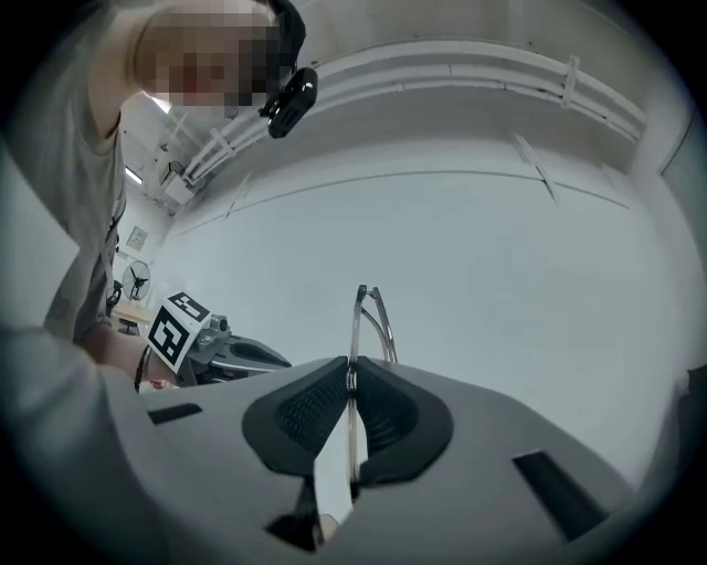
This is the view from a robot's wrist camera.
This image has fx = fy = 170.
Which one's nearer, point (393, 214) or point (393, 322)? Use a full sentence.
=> Of point (393, 322) and point (393, 214), the one nearer the lens is point (393, 322).
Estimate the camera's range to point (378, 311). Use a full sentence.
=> In camera coordinates, point (378, 311) has a depth of 23.2 inches.
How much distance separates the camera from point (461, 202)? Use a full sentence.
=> As far as I can tell, point (461, 202) is 24.8 inches from the camera.
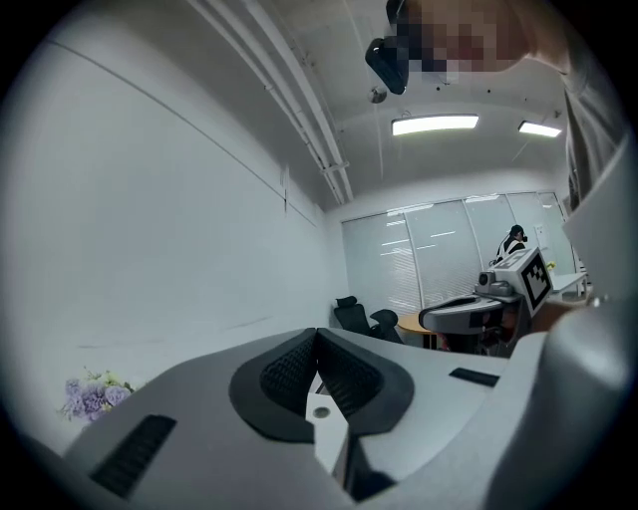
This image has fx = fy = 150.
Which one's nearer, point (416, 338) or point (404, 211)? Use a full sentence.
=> Of point (404, 211) and point (416, 338), the one nearer the lens is point (416, 338).
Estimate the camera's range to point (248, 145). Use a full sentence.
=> In camera coordinates, point (248, 145) has a depth of 38.3 inches.
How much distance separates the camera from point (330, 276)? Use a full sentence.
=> As far as I can tell, point (330, 276) is 91.6 inches from the camera.
